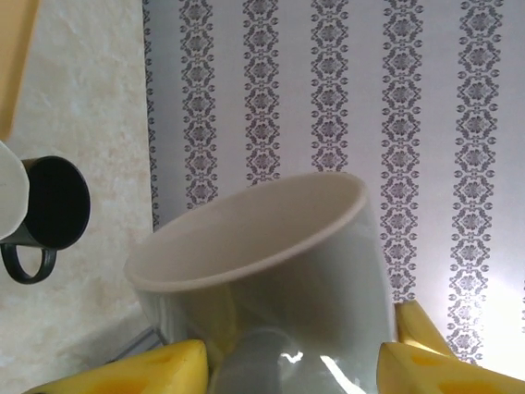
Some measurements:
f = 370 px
### Is the dark mug @ (54, 205) beyond where the jaws end up after a 10 centimetres advance along their pointing direction?
(A) No (B) Yes
B

### Identify whether the dark mug @ (54, 205) is left or right of the gripper in the image.
(A) right (B) left
B

